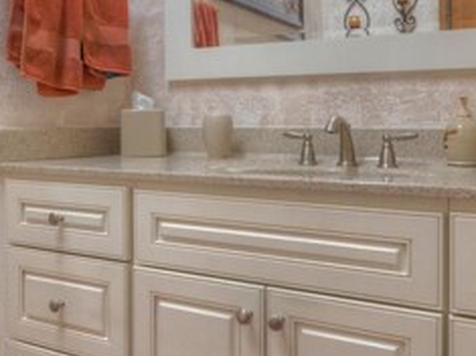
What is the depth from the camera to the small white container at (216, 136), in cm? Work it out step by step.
Edges: (218, 113), (218, 159)
Real span across the view ~ 13.1 cm
Apparent span = 159 - 113 = 46 px
Focal length ~ 560 px
Distance = focal length * real span / apparent span = 560 * 13.1 / 46 = 159.5 cm
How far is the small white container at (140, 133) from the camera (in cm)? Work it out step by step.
Edges: (143, 109), (143, 157)
Real span across the view ~ 14.9 cm
Apparent span = 157 - 109 = 48 px
Distance = focal length * real span / apparent span = 560 * 14.9 / 48 = 173.8 cm
